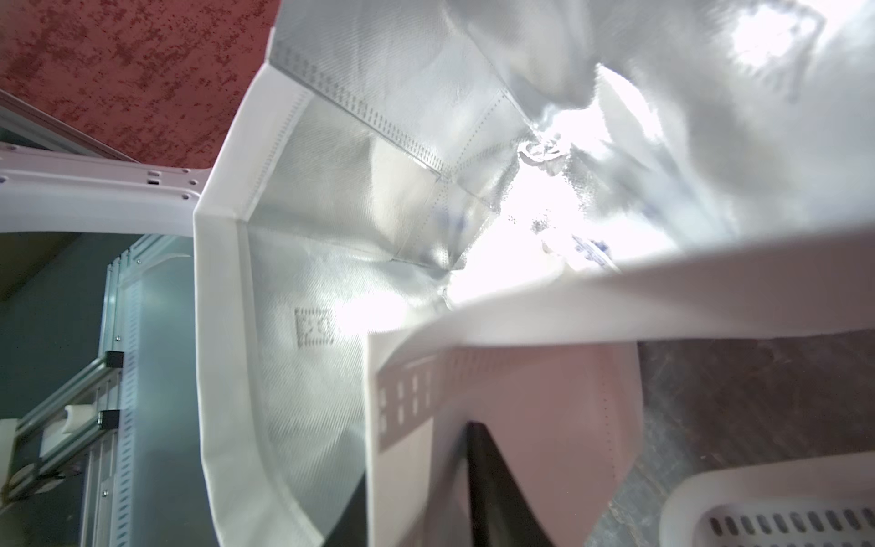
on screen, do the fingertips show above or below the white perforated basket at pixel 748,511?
Above.
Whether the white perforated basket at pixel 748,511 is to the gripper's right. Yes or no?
Yes.
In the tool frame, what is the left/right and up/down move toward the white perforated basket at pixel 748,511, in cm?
22.8 centimeters right and 15.8 centimeters down.
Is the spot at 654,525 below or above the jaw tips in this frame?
Below.
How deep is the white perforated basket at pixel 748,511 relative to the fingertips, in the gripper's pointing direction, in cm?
Roughly 6.4 centimeters.
